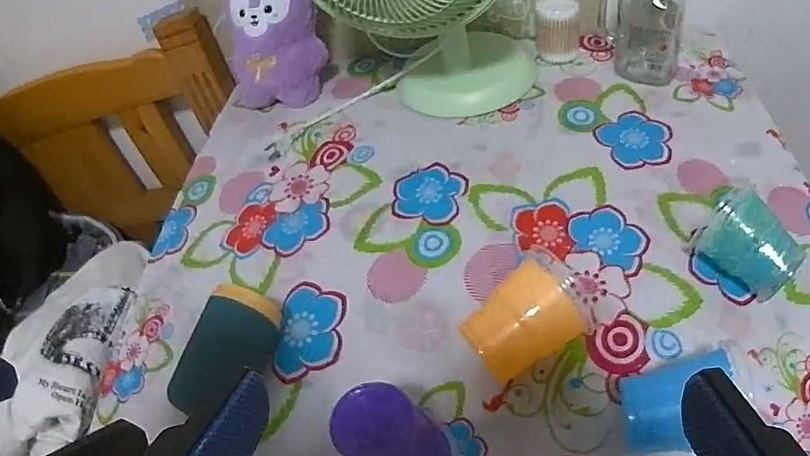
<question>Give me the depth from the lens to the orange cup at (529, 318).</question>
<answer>The camera is 33.8 centimetres from the orange cup at (529, 318).</answer>
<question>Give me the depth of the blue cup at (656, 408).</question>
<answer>The camera is 28.7 centimetres from the blue cup at (656, 408).</answer>
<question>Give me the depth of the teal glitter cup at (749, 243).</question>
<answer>The camera is 35.7 centimetres from the teal glitter cup at (749, 243).</answer>
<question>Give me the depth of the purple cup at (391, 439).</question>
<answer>The camera is 27.1 centimetres from the purple cup at (391, 439).</answer>
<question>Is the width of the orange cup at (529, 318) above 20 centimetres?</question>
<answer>no</answer>
